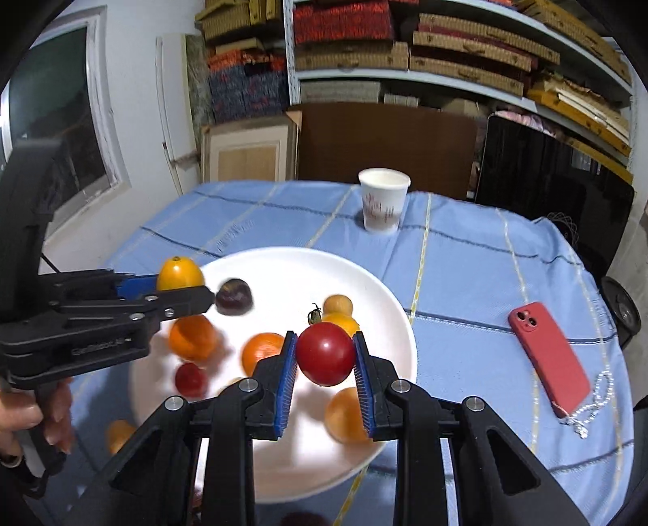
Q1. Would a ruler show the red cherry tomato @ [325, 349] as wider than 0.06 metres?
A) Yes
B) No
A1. B)

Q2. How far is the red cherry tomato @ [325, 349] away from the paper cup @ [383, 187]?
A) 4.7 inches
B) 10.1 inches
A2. B)

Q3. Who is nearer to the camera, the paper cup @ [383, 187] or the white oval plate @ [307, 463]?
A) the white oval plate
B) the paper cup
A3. A)

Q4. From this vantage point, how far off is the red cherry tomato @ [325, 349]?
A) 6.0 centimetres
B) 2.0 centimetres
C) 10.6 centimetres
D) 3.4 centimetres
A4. C)

